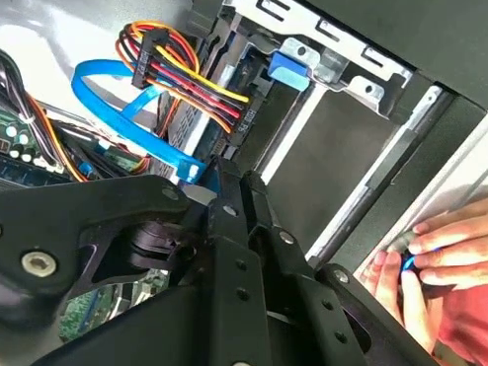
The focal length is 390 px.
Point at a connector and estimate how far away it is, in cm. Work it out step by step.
Position in the image: (155, 37)
Opposite edges: (138, 87), (159, 28)
Size in the image = √((159 - 138)² + (87 - 28)²) = 63 px
True size ≈ 2.5 cm
Depth = focal length · true size / size in the image = 390 · 2.5 / 63 = 15.5 cm
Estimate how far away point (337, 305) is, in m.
0.093
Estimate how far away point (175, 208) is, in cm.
10.8
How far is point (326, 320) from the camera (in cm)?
8.6
